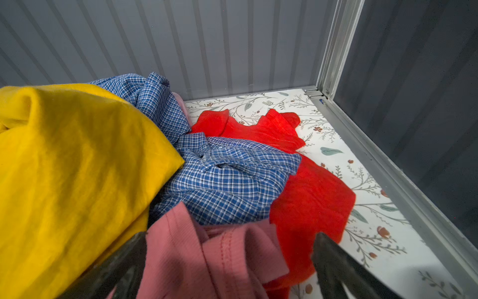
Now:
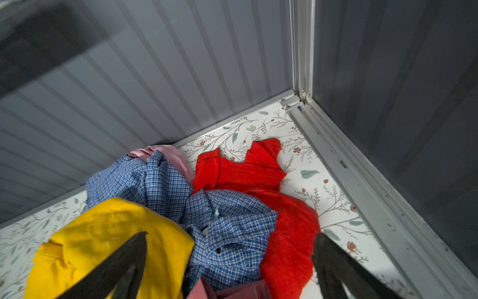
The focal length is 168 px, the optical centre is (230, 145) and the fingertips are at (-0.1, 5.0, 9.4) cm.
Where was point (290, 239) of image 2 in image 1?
[313, 193]
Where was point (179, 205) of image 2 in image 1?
[172, 136]
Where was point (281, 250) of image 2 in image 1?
[301, 201]
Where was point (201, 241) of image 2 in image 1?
[195, 160]
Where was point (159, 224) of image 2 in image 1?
[145, 120]
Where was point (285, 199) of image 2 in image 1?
[305, 160]
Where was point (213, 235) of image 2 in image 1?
[214, 156]
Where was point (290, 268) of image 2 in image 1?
[313, 220]
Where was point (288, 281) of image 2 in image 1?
[309, 233]
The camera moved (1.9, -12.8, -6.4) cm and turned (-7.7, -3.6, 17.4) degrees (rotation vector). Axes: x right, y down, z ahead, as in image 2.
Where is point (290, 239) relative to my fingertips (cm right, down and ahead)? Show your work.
In image 1: (313, 193)
Lens distortion: small
Without the rotation = (313, 193) rotated by (7.7, 3.6, -17.4) degrees = (332, 142)
Shift in y = 142 - 239 = -97 px
Pixels from centre = 142 - 145 = -3 px
Depth = (focal length * move down - pixels from centre * move ahead) / shift = (168 * (-12.8) - (-3) * (-6.4)) / (-97) = (-2150.4 - 19.2) / (-97) = -2169.6 / (-97) = 22.4 cm
Right of the camera ~ 8.1 cm
Down from the camera ~ 11.8 cm
Offset = (right, down, depth) - fingertips = (8.1, 11.8, 22.4) - (-0.1, 5.0, 9.4) = (8.2, 6.8, 13.0) cm
Would the fingertips close on that exact spot? no
